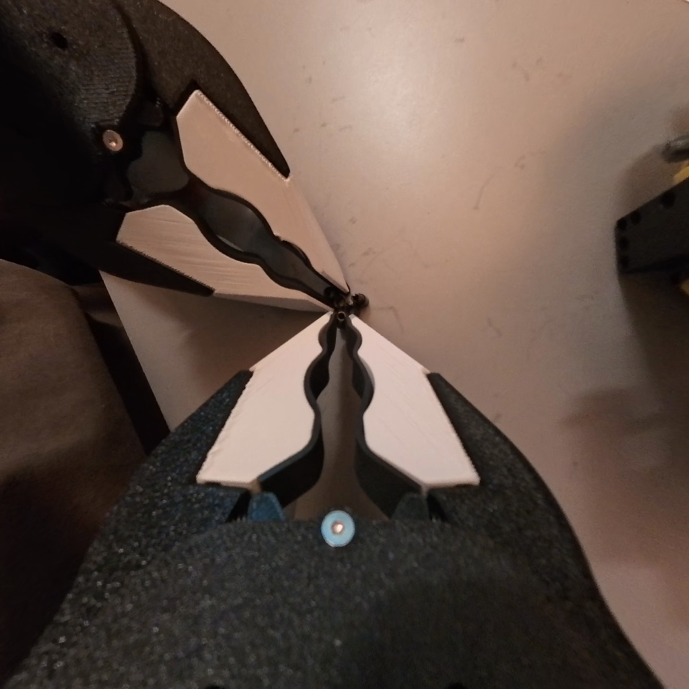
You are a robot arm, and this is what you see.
- Depth of pixel (375, 303) from the viewer in m? Tell me briefly.
- Estimated at 0.164 metres.
- I want the depth gap: how far behind pixel (168, 10) is pixel (613, 388) in m? Tell me briefly.
- Roughly 0.039 metres.
- Camera distance of pixel (269, 216) in m? Tell me briefly.
- Roughly 0.127 metres from the viewpoint.
- Say the depth of pixel (9, 449). [m] Tell me briefly.
- 0.141 metres.
- distance from camera to pixel (8, 48) in m? Tell me briefly.
- Roughly 0.084 metres from the viewpoint.
- Does pixel (283, 340) sit beyond the 0.3 metres mark from the camera?
- No
